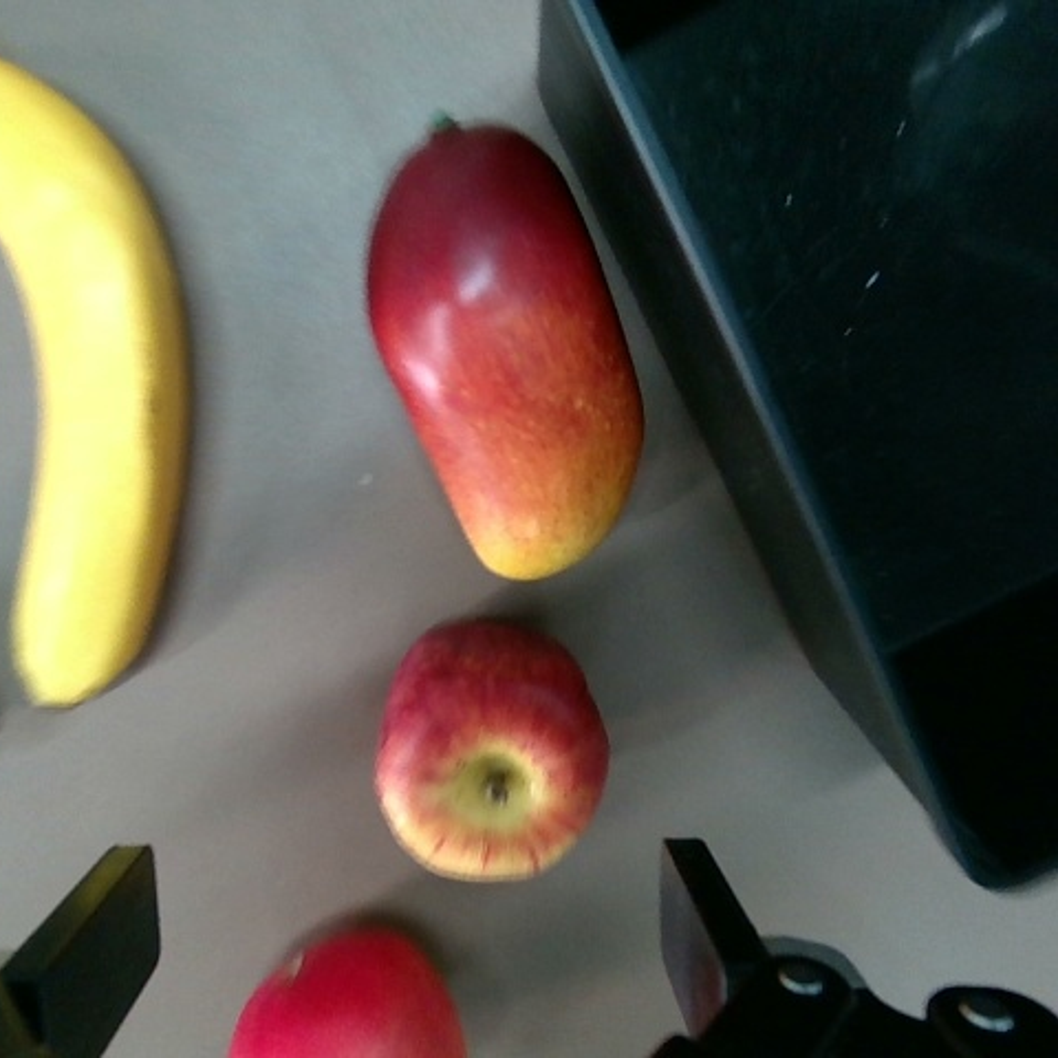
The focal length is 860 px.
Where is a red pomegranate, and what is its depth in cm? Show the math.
Location: (349, 997)
Endpoints: (258, 989), (448, 989)
Apparent size = 448 - 258 = 190 px
Physical size ≈ 6.3 cm
Distance from the camera = focal length × physical size / apparent size = 860 × 6.3 / 190 = 28.5 cm
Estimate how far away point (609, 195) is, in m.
0.214
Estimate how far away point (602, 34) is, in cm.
15.3
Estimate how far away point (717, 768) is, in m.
0.297
